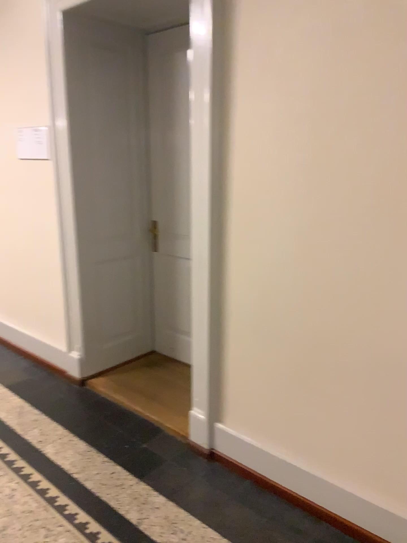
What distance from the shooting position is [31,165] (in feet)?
10.7

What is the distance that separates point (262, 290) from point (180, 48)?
182cm

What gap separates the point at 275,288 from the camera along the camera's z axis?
1.95 metres

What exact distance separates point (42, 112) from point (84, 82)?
1.61 ft

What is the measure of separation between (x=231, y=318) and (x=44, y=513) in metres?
1.18

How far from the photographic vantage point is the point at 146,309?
3.47m

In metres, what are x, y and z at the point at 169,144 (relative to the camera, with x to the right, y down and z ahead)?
(-0.22, -0.80, 2.96)

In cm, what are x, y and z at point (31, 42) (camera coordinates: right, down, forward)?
(-115, -150, 304)

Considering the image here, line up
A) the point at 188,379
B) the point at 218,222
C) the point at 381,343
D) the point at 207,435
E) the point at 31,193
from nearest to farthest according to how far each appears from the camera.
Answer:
the point at 381,343
the point at 218,222
the point at 207,435
the point at 188,379
the point at 31,193

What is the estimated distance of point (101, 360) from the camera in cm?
324

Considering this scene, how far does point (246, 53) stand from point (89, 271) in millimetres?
1750

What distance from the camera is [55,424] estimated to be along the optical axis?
2637 mm

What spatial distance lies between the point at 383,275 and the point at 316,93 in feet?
2.39

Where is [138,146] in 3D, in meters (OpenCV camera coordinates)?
(-0.46, -0.84, 3.20)

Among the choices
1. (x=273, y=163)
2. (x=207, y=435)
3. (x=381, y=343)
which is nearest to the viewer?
(x=381, y=343)

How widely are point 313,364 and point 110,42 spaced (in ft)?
7.85

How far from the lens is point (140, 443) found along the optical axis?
2.45m

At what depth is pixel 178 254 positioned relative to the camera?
3033mm

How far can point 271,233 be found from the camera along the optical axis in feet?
6.33

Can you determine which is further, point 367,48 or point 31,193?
point 31,193

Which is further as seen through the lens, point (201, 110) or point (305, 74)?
point (201, 110)

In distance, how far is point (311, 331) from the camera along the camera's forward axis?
187cm
